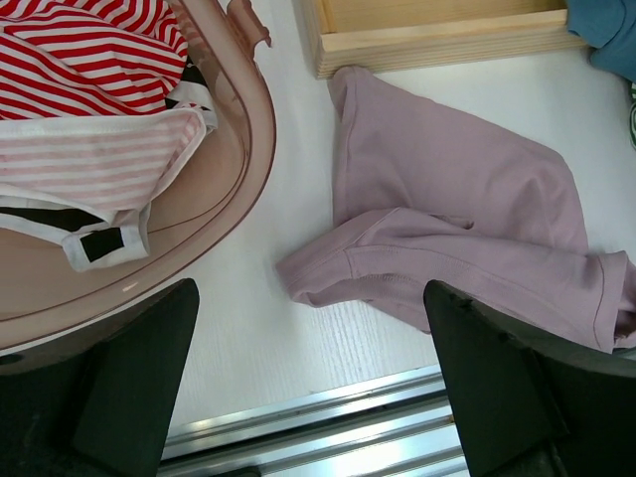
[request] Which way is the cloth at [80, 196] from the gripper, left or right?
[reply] left
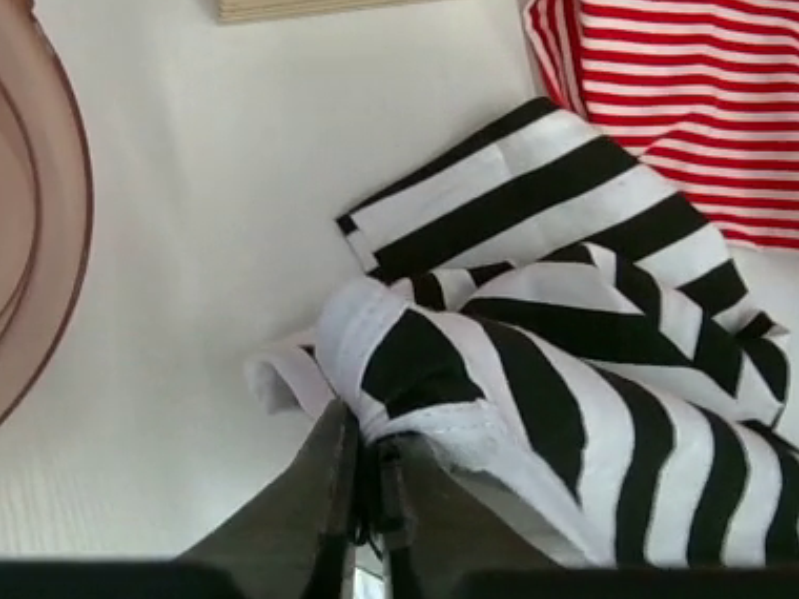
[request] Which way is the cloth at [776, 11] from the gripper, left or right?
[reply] right
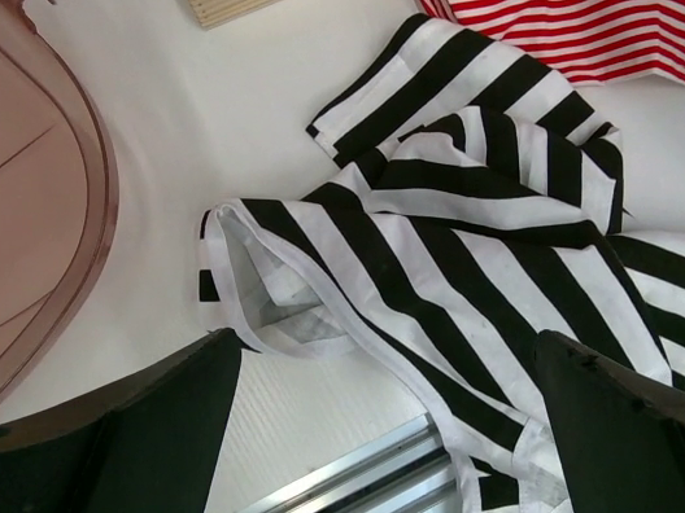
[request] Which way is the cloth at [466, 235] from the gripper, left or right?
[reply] right
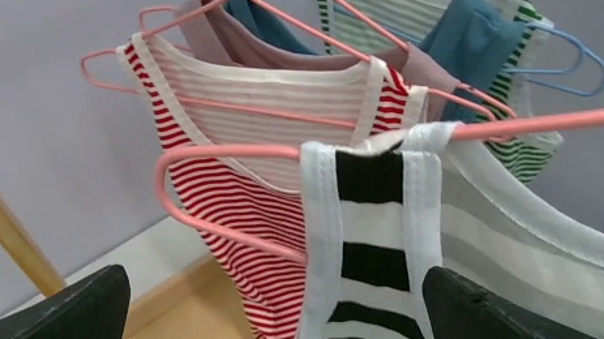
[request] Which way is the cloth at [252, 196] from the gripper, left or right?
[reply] left
